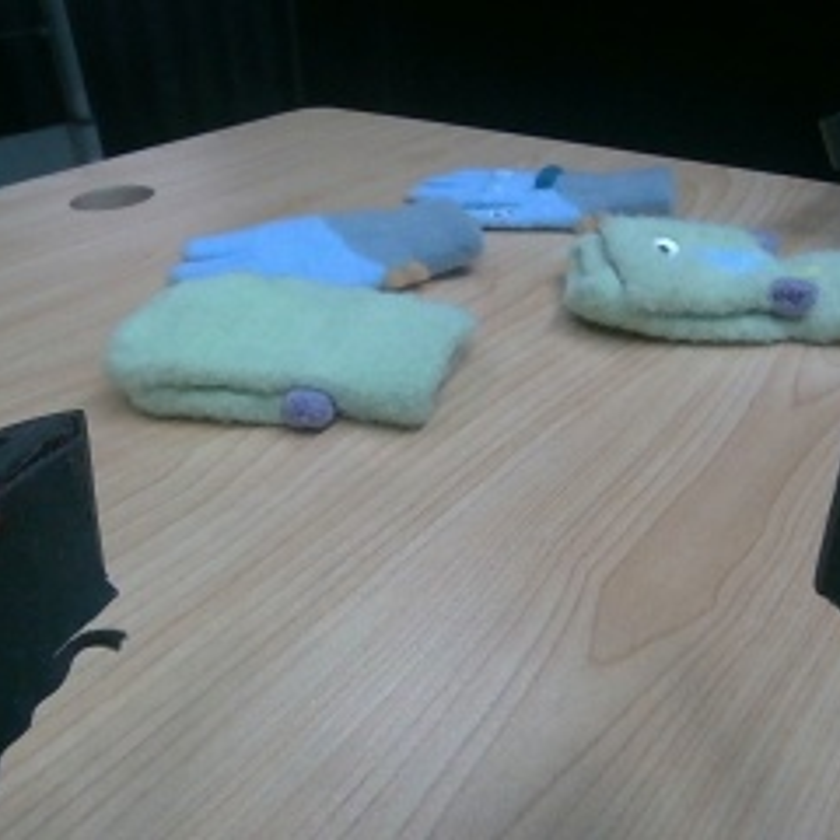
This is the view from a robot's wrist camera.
The green mitten seen at (281, 351) is at a depth of 242 millimeters.
The longest visible dimension of the green mitten seen at (281, 351) is 109 millimeters.
